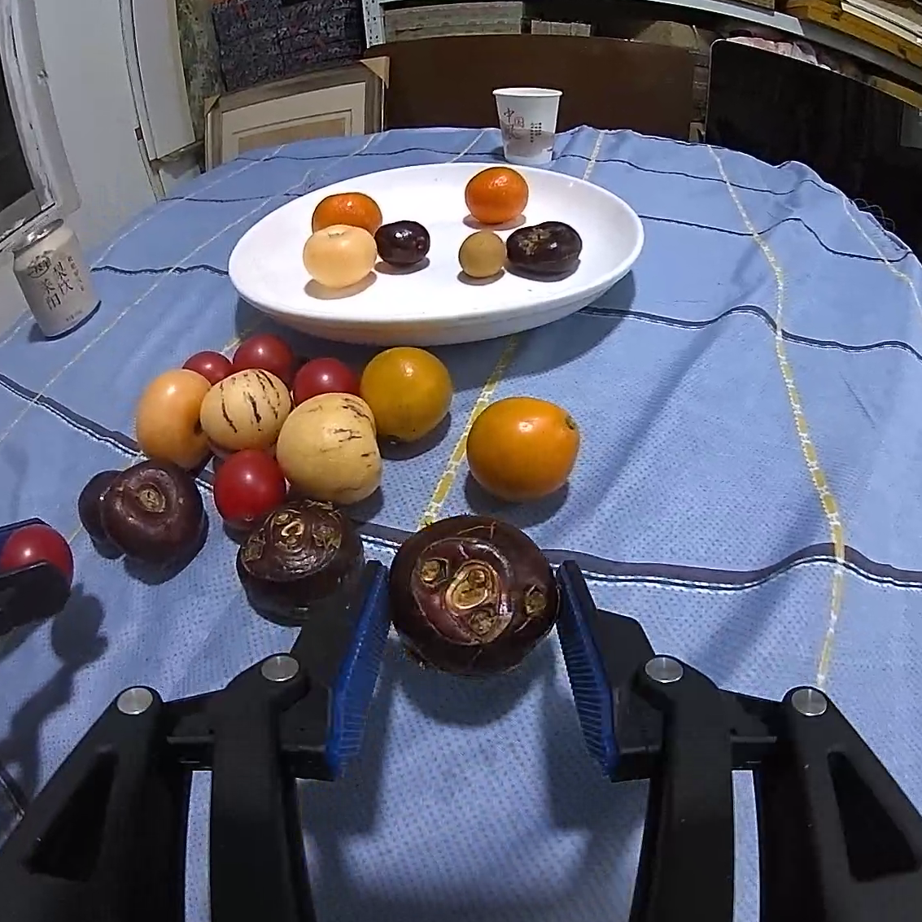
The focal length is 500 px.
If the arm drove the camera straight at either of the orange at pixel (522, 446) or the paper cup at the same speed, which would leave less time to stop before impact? The orange
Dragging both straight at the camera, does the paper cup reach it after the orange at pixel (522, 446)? Yes
